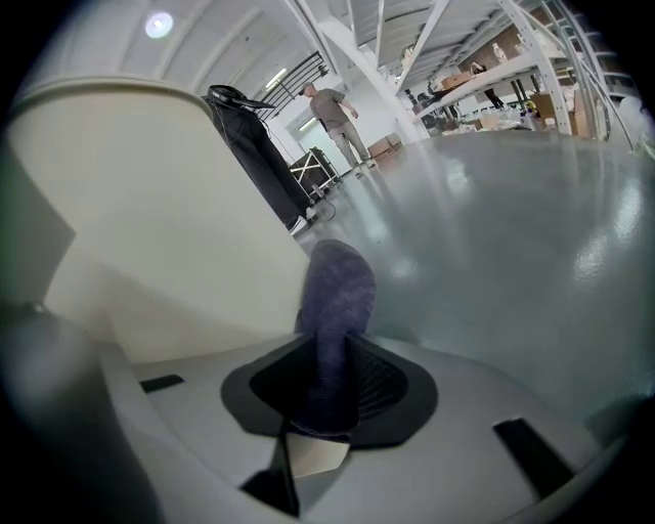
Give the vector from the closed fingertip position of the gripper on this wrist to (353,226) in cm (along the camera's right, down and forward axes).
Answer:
(10.6, -17.3, 48.9)

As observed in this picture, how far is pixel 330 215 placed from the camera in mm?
1029

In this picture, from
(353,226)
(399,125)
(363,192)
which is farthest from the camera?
(399,125)

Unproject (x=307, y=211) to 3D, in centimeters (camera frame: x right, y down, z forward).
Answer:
(-17.2, -37.6, 123.2)

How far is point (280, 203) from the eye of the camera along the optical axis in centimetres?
104.1

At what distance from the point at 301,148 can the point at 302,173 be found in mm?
1072

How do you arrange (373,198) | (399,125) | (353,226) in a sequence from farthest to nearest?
(399,125) → (373,198) → (353,226)

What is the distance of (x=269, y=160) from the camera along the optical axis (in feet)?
3.419

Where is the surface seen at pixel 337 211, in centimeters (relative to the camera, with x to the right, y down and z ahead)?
(5.8, -30.5, 100.4)

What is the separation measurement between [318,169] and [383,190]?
6.189 ft

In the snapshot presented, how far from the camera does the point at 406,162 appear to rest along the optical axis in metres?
0.977

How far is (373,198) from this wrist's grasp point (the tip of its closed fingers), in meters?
0.776

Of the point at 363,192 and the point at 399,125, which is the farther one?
the point at 399,125

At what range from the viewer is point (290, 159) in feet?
9.643

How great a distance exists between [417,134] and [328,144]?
3784 millimetres

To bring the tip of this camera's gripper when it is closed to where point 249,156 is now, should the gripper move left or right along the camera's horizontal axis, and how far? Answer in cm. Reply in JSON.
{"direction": "left", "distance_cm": 54.0}

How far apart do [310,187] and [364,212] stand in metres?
2.098

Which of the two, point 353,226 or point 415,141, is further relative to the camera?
point 415,141

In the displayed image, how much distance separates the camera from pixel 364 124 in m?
3.846

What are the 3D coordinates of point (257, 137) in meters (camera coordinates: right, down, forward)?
(-0.533, -0.895, 0.924)

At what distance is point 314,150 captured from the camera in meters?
2.278

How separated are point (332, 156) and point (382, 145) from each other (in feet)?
10.255

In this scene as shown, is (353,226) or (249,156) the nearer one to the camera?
(353,226)

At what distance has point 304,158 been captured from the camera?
2.183 m

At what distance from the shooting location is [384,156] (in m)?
2.217

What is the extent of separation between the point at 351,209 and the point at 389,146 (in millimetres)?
2096
